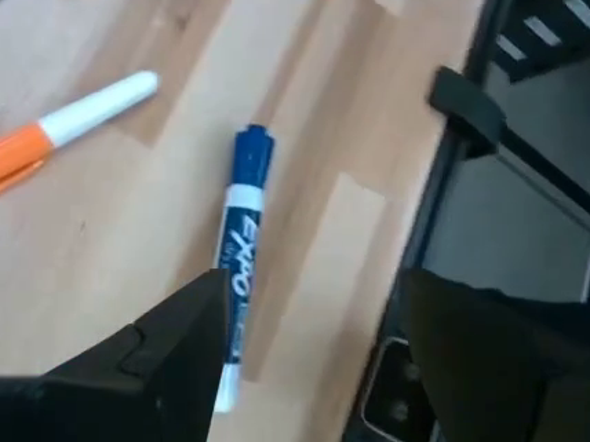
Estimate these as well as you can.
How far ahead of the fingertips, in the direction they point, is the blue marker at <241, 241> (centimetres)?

7.6

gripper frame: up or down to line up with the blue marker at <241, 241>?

down

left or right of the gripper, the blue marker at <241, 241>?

left

